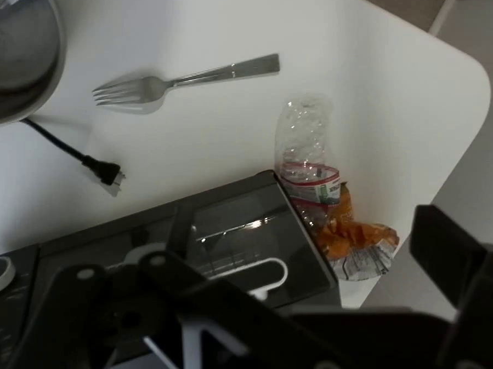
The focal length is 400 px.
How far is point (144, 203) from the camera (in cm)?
50.9
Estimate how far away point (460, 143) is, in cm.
55.3
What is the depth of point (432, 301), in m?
1.049
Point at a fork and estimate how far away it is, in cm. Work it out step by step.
Pixel: (142, 90)
Edges: (94, 99), (279, 66)
Span in the image = √((279 − 94)² + (99 − 66)²) = 188 px
Real span ≈ 20.9 cm
Depth = focal length × real span / span in the image = 400 × 20.9 / 188 = 44.5 cm
